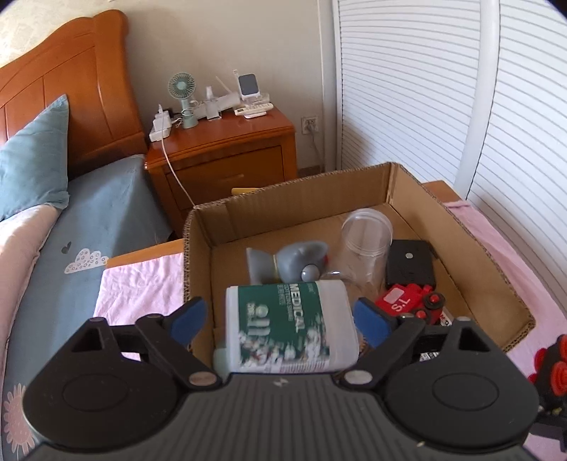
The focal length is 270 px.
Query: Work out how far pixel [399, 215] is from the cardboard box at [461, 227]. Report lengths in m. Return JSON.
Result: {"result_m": 0.11}
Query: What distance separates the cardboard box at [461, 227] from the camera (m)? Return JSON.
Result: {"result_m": 0.21}
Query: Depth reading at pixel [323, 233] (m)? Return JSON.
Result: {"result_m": 0.31}
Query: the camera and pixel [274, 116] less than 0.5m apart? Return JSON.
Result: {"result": false}
